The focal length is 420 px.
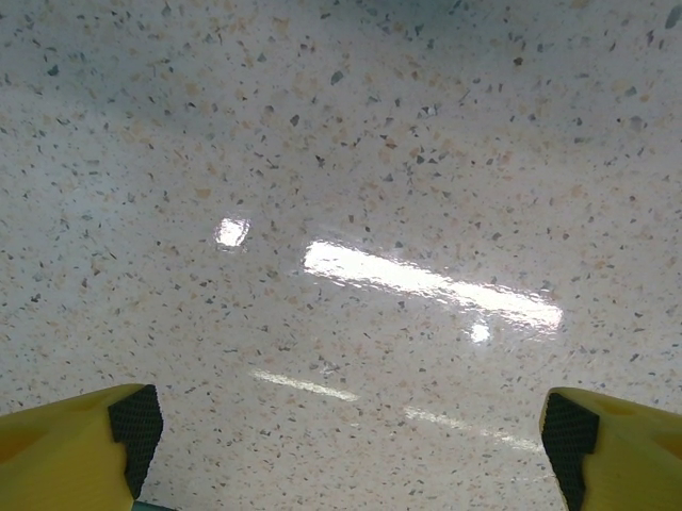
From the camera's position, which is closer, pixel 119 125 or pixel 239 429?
pixel 119 125

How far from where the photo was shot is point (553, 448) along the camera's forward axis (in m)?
0.088

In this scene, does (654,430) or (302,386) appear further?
(302,386)

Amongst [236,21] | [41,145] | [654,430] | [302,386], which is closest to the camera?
[654,430]

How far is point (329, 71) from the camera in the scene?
0.126 metres

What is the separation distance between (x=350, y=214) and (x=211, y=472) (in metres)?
0.170

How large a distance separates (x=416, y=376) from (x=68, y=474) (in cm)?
13.9

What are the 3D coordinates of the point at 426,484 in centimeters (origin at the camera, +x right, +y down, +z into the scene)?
(4.5, 12.1, 21.6)

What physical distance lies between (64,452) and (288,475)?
17.9cm

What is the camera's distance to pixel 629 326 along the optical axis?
161mm

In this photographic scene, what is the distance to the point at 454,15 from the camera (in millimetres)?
117

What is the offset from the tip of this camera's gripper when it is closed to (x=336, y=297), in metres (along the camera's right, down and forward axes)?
(-0.003, -0.017, 0.072)

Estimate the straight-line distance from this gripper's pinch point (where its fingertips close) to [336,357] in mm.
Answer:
87

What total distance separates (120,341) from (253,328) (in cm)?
6.3

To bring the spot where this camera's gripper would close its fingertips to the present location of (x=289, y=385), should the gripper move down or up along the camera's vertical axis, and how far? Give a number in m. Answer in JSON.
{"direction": "down", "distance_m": 0.026}

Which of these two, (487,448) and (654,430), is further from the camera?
(487,448)

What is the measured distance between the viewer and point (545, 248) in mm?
148

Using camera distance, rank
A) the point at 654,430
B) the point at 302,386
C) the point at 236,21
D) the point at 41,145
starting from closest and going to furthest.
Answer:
the point at 654,430 → the point at 236,21 → the point at 41,145 → the point at 302,386

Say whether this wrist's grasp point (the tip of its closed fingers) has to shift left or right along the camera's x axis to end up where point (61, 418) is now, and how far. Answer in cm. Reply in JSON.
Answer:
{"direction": "left", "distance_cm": 5.1}

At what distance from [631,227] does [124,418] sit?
16.1 centimetres

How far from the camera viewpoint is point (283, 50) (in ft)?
0.409

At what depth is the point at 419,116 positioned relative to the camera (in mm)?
131

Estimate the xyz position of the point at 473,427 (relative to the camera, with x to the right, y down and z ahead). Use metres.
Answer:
(0.062, 0.081, 0.193)

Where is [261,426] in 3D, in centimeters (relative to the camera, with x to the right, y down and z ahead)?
(-3.9, 8.5, 20.4)

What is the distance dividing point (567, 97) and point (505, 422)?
142 mm

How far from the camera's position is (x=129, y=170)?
147 mm

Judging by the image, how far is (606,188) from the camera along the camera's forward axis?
0.137m
